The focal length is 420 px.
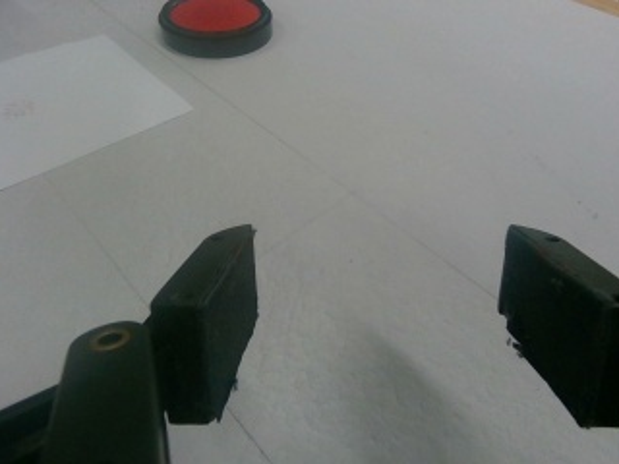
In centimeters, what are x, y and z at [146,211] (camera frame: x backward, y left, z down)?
(-17.6, 6.6, -0.8)

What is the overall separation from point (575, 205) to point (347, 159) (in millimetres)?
105

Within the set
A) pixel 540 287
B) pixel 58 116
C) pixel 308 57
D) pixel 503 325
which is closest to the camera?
pixel 540 287

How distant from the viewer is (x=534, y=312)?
82 millimetres

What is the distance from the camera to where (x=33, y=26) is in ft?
0.90

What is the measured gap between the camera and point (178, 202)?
180 millimetres

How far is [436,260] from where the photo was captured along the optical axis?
0.16 meters

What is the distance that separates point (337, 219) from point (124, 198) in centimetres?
8.9

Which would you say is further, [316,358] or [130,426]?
[316,358]

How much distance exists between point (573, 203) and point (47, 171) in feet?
0.76

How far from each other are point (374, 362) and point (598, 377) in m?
0.08

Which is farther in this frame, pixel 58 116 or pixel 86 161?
pixel 58 116

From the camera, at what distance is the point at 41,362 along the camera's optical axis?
5.35 inches

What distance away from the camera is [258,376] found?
13.2 cm

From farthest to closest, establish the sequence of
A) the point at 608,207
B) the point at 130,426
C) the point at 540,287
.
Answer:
the point at 608,207 → the point at 540,287 → the point at 130,426

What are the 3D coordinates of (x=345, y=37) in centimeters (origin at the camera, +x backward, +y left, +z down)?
(-27.5, -2.4, -12.8)

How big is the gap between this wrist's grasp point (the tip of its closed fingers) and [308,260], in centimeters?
5.2

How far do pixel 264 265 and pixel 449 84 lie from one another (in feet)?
0.54

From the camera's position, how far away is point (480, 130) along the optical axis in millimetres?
213

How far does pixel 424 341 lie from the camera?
139 mm

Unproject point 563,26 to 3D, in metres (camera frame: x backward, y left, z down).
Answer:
(-0.293, -0.187, -0.152)

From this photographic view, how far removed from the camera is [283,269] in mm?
158

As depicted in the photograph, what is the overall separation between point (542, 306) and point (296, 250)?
9.8 centimetres

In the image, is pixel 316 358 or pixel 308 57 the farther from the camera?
pixel 308 57

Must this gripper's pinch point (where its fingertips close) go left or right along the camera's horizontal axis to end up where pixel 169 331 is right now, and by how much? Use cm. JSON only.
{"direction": "left", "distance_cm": 4.0}

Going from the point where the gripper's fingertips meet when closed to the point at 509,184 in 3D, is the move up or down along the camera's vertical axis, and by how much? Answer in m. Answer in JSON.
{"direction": "up", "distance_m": 0.028}

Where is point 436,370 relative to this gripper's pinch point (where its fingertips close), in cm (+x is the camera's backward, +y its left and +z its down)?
(-2.1, -2.3, 3.8)
